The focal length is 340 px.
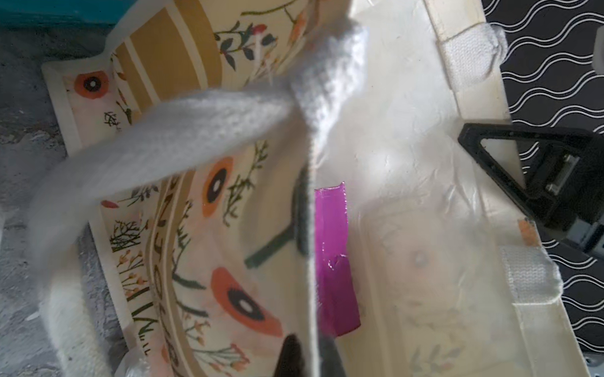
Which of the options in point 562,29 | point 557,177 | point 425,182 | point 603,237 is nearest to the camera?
point 603,237

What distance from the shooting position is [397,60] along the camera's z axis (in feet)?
0.767

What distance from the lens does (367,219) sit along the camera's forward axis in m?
0.311

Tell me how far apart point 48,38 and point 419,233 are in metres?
0.348

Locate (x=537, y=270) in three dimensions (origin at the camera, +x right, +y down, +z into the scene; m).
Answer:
(0.177, 0.057, 0.248)

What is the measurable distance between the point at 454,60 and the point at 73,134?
30.4 cm

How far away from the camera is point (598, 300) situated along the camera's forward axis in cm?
59.9

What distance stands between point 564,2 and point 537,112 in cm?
16.1

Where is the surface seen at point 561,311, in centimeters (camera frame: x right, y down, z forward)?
(19.0, 8.3, 24.3)

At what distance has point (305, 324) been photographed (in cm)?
7.4

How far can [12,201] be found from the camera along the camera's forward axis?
25.0 cm

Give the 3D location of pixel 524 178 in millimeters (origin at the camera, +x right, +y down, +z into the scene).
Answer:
(166, -8, 243)

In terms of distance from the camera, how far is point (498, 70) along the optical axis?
225mm

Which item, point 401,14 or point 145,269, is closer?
point 401,14

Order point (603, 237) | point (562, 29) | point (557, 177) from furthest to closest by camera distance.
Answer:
point (562, 29)
point (557, 177)
point (603, 237)

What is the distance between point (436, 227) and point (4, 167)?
0.334m

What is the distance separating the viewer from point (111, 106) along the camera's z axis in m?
0.295

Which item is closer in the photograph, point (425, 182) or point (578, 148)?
point (578, 148)

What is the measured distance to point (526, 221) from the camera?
250 millimetres

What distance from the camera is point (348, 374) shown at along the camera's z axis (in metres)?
0.327

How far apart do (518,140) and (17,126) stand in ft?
1.208
